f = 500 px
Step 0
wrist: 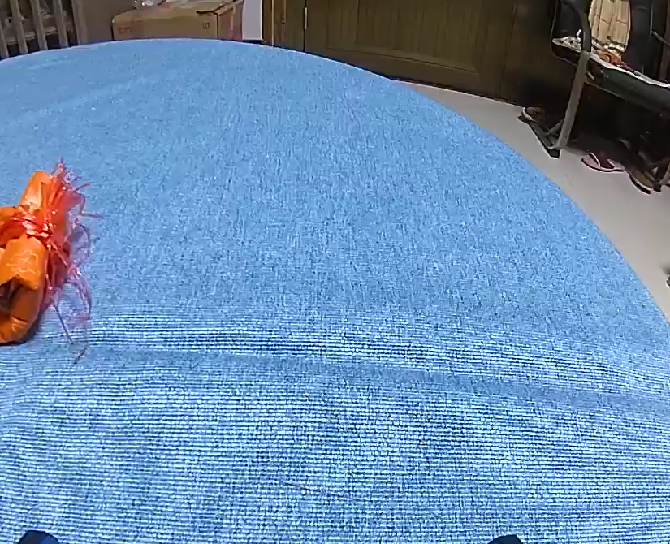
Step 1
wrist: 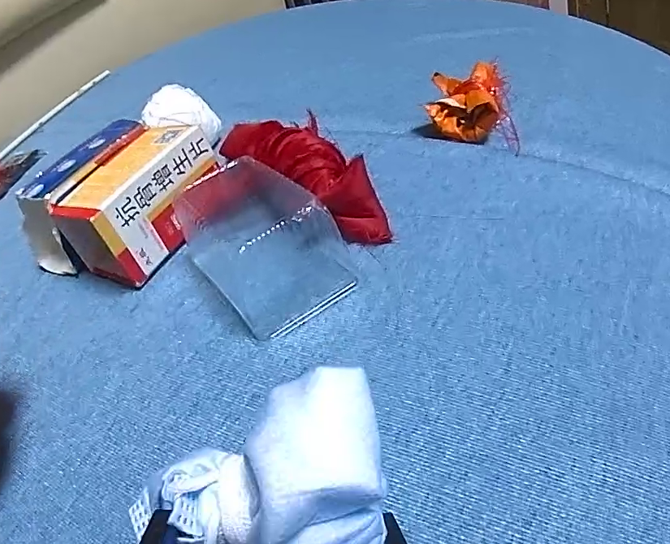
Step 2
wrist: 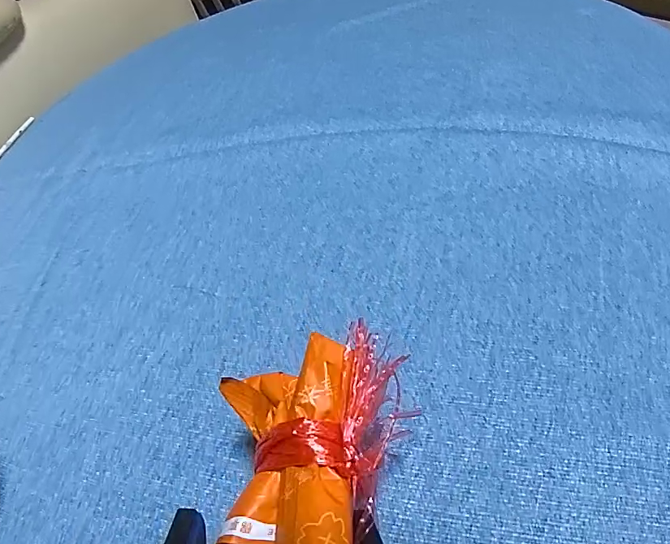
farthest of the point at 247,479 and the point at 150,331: The point at 150,331.
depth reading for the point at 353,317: 0.6 ft.
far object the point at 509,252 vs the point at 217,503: The point at 509,252.
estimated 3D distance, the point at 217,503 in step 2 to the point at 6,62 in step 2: 2.5 ft.
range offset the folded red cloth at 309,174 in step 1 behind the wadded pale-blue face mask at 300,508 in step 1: 0.5 ft.
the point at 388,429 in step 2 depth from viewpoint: 0.5 ft.
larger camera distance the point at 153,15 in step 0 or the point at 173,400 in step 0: The point at 153,15 in step 0.
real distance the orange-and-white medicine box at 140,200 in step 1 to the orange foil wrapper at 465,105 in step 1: 0.6 ft.
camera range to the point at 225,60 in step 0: 1.2 ft.
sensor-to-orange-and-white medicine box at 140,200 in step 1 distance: 0.7 ft.
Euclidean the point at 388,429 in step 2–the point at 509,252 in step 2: 0.3 ft.
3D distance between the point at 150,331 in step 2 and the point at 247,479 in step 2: 0.3 ft.
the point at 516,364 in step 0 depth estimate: 0.5 ft.
